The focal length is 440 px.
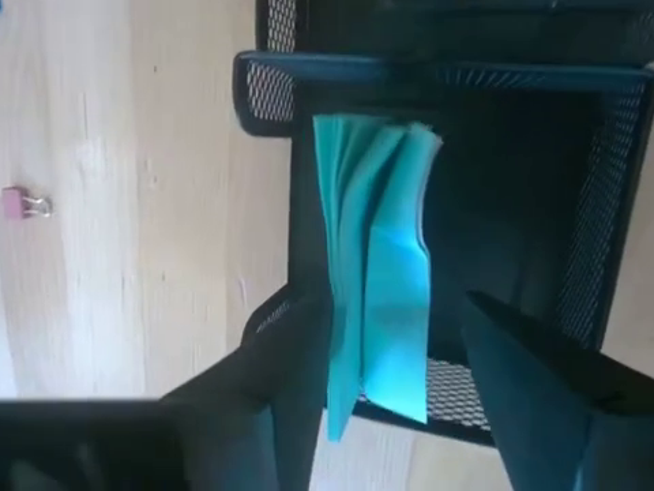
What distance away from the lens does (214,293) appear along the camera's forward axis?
20.2 cm

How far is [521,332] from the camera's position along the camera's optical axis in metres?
0.080

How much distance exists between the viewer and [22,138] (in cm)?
21.7

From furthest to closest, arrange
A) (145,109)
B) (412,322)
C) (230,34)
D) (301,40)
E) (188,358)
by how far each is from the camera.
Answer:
(188,358) → (145,109) → (230,34) → (301,40) → (412,322)

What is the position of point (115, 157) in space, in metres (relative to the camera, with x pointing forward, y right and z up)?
(0.201, -0.094, 0.039)

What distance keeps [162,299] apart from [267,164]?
86 mm

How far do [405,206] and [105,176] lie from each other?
0.160 metres

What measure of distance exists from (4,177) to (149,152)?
9.0 cm

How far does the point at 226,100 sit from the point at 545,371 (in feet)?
0.504

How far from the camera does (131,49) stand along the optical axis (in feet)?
0.610

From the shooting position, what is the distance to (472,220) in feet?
0.492

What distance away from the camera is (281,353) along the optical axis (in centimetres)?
7.6

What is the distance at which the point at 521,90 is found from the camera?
132 millimetres

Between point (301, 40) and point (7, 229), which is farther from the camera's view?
point (7, 229)

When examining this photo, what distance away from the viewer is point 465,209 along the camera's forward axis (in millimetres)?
150

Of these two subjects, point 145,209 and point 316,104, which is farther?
point 145,209

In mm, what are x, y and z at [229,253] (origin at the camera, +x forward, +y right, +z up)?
(194, -42, -3)
